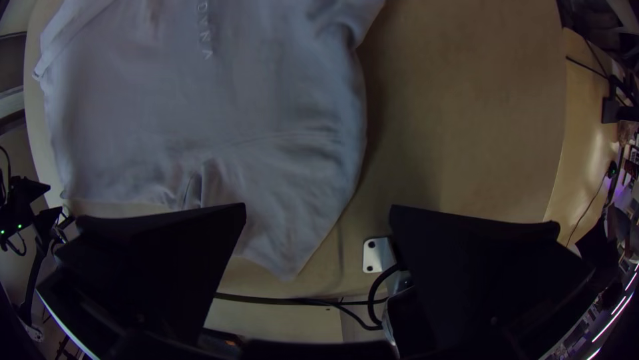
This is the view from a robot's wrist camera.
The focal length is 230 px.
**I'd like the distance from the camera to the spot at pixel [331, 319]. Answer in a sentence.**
The spot at pixel [331, 319] sits 0.291 meters from the camera.

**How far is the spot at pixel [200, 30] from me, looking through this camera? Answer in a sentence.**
Relative to the camera, the spot at pixel [200, 30] sits at a depth of 0.167 meters.

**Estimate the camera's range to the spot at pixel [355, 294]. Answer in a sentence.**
Looking through the camera, the spot at pixel [355, 294] is about 0.265 meters away.

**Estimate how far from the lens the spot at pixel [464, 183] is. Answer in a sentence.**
The camera is separated from the spot at pixel [464, 183] by 0.208 meters.

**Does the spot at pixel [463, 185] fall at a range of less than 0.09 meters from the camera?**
no

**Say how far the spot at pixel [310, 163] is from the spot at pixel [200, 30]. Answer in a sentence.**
The segment joining the spot at pixel [310, 163] and the spot at pixel [200, 30] has a length of 0.161 meters.

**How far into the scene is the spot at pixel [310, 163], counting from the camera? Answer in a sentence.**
The spot at pixel [310, 163] lies at roughly 0.202 meters from the camera.

